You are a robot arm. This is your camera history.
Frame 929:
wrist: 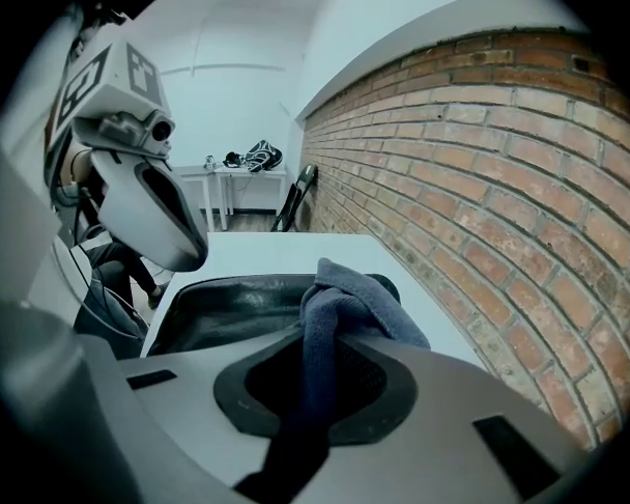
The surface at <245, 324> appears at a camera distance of 5 inches.
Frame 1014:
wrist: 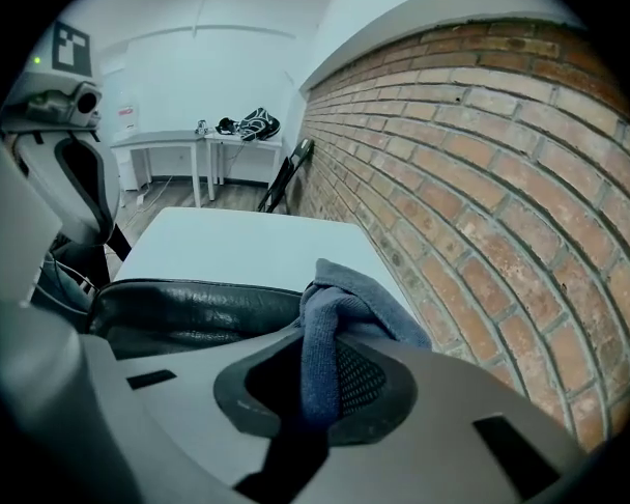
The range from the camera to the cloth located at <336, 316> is 4 inches.
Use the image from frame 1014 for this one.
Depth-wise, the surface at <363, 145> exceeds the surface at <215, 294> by 16 inches.
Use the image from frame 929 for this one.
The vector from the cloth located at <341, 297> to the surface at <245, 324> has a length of 4 inches.
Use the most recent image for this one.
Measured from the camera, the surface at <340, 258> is 15 inches away.
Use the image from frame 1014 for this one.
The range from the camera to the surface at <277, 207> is 75 inches.
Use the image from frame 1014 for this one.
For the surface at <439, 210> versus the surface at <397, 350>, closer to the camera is the surface at <397, 350>.
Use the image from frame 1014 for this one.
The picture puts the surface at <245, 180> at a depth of 80 inches.
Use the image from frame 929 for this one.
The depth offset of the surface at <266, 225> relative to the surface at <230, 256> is 70 inches.
